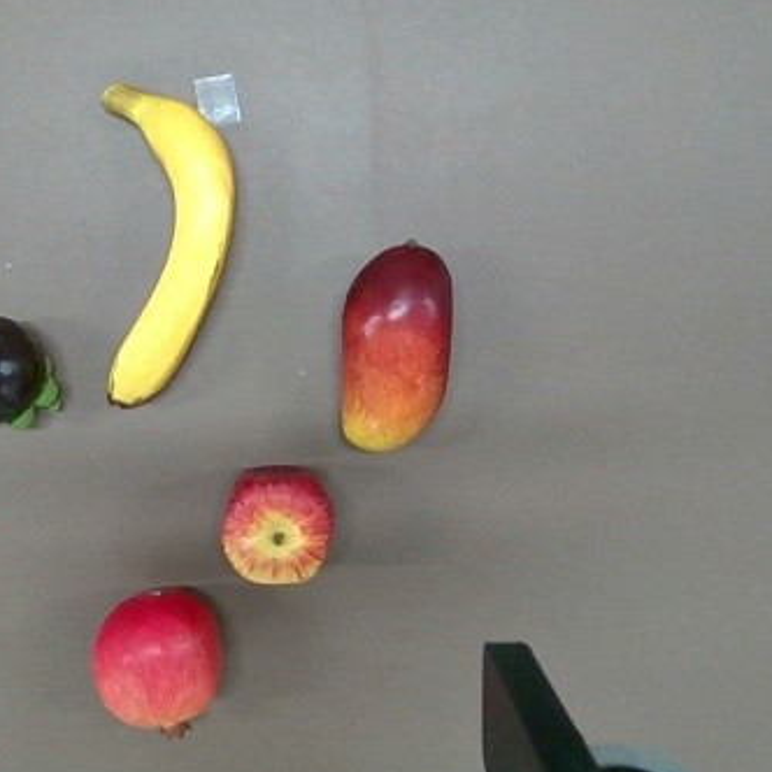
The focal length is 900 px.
Sideways direction for the banana to reach alignment with the gripper, in image terms: right.
As seen in the photo, from the apple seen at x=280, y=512 the gripper is off to the left.
If the plain red round fruit seen at x=161, y=652 were picked up and set down at the apple, it would have traveled across the image to the right.
Given the location of the red-and-yellow mango-like fruit seen at x=398, y=303, the move that brings the plain red round fruit seen at x=161, y=652 there in camera terms is 5 inches right, 8 inches up and 1 inch back.
Sliding the plain red round fruit seen at x=161, y=652 over to the banana would move it in the image in this vertical direction: up.
